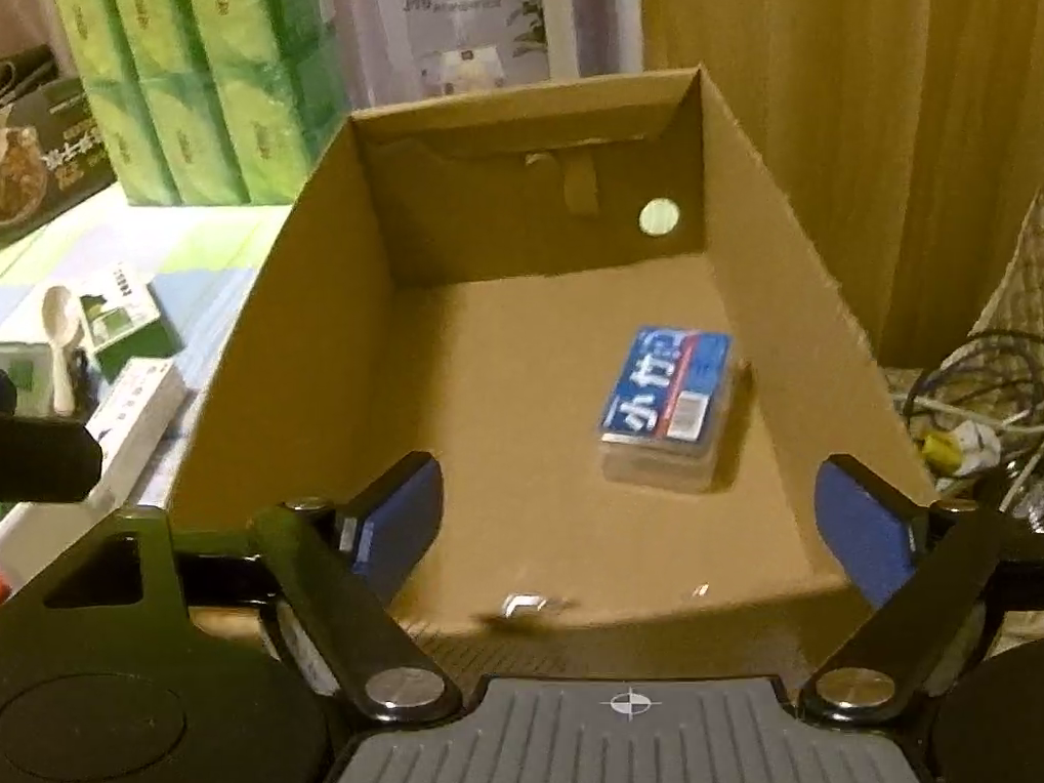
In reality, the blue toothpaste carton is 5.5cm wide.
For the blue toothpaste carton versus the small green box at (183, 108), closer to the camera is the blue toothpaste carton.
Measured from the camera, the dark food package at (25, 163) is 59.9cm away.
